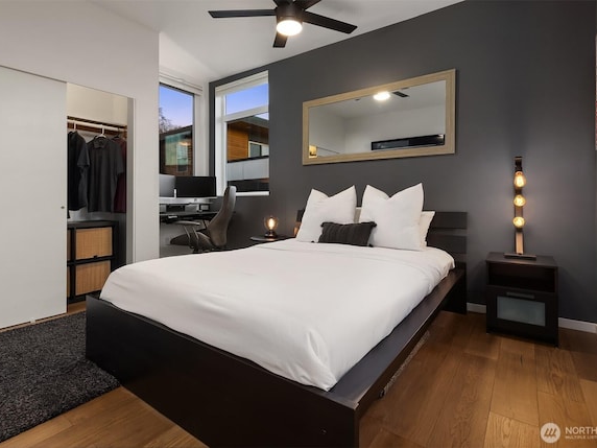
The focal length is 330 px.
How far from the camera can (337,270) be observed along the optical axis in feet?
5.77

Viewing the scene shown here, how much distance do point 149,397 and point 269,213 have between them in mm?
2982

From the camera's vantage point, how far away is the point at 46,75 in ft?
8.95

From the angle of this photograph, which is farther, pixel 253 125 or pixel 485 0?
pixel 253 125

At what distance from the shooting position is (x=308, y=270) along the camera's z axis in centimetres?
177

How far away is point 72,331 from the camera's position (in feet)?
8.09

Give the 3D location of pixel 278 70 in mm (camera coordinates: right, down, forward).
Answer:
(-259, -1970, 4199)

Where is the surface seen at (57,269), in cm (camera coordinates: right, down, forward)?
(-209, 40, 287)

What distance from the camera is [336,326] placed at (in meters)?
1.11

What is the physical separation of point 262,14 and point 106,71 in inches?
64.0

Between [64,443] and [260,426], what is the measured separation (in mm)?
876

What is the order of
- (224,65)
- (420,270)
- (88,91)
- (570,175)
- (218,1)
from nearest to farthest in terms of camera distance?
(420,270) < (570,175) < (218,1) < (88,91) < (224,65)

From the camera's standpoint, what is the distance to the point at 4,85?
252cm

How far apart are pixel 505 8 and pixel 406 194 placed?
69.5 inches

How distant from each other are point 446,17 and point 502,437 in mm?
3290

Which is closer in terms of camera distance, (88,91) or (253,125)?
(88,91)

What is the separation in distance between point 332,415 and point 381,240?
1.89 m

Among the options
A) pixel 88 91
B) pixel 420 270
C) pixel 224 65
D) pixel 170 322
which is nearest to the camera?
pixel 170 322

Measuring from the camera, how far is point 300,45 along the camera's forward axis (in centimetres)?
376

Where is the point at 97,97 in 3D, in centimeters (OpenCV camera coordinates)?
(-227, -143, 372)

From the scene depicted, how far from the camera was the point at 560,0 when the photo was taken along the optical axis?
2.49 m

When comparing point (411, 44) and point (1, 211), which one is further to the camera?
point (411, 44)

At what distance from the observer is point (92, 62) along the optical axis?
3.02 m
